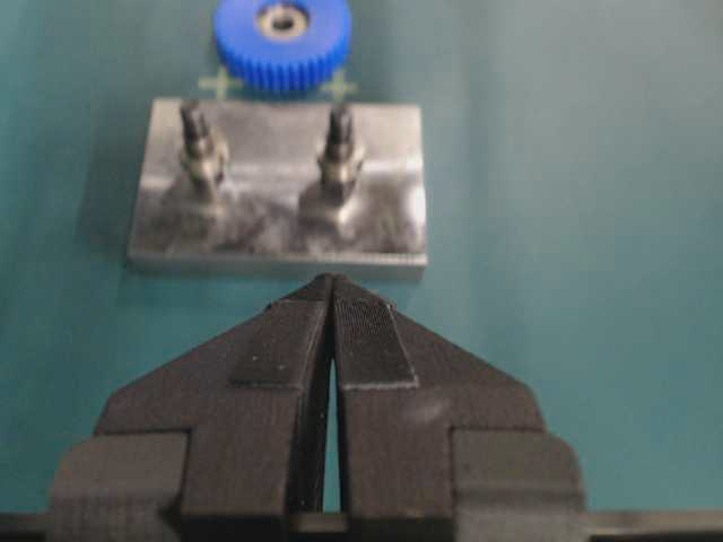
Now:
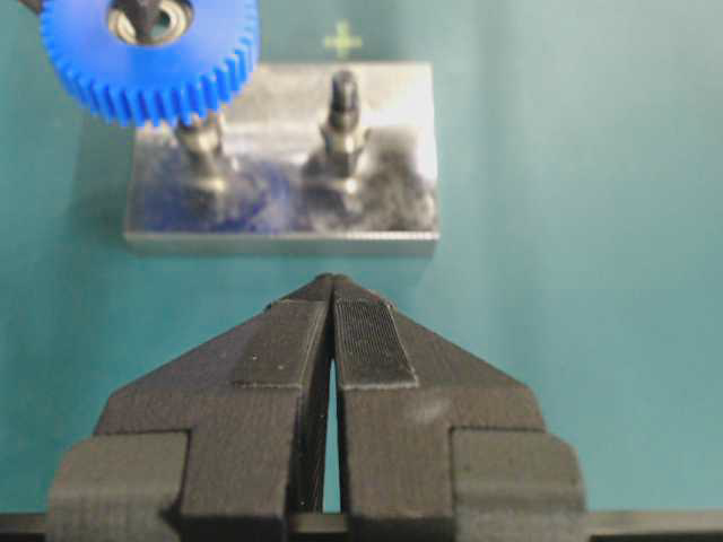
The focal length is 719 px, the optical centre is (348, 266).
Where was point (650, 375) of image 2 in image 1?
[625, 396]
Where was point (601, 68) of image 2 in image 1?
[577, 117]
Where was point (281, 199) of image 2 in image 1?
[279, 224]
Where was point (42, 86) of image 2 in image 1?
[55, 119]
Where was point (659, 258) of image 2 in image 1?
[632, 288]
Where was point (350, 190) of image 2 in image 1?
[344, 216]
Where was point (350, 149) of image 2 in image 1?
[345, 179]
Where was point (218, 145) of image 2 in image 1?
[221, 173]
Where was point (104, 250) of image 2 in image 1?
[107, 269]
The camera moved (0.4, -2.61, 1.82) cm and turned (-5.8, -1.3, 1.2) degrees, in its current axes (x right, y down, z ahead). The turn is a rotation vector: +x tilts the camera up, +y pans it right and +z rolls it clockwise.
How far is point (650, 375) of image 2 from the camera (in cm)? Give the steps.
Same point in image 1: (625, 396)
Lens distortion: small
Corrected for the turn = (625, 396) rotated by (5.8, 1.3, -1.2) degrees = (642, 317)
Shift in y = 317 − 375 = -58 px
Pixels from centre = 317 − 266 = 51 px
Depth = (focal length × move down − pixels from centre × move ahead) ÷ shift = (719 × (-2.61) − 51 × 1.82) ÷ (-58) = (-1876.59 − 92.82) ÷ (-58) = -1969.41 ÷ (-58) = 34.0 cm
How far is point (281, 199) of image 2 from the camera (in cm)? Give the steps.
Same point in image 1: (279, 224)
Lens distortion: small
Corrected for the turn = (279, 224) rotated by (5.8, 1.3, -1.2) degrees = (293, 152)
Shift in y = 152 − 199 = -47 px
Pixels from centre = 152 − 266 = -114 px
Depth = (focal length × move down − pixels from centre × move ahead) ÷ shift = (719 × (-2.61) − (-114) × 1.82) ÷ (-47) = (-1876.59 − (-207.48)) ÷ (-47) = -1669.11 ÷ (-47) = 35.5 cm
